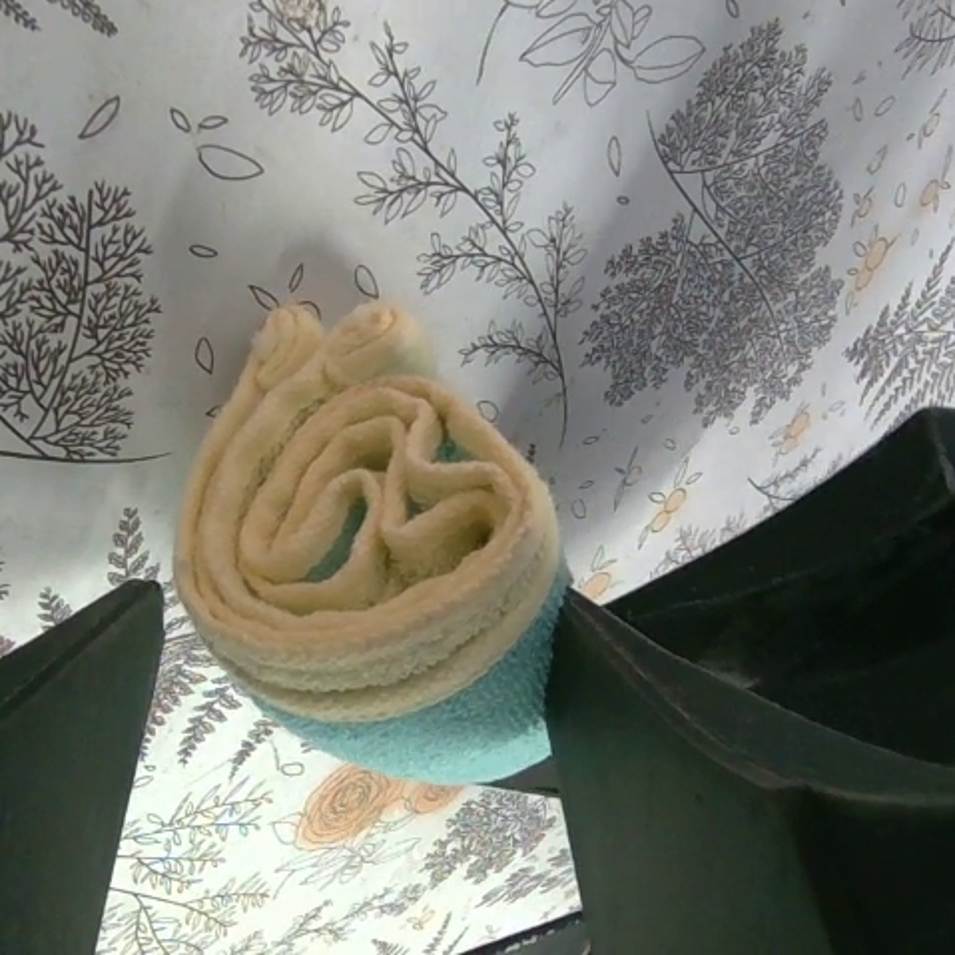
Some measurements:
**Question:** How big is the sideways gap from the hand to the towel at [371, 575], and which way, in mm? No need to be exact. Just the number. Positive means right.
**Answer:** 4

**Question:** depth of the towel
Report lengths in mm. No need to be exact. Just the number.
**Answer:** 120

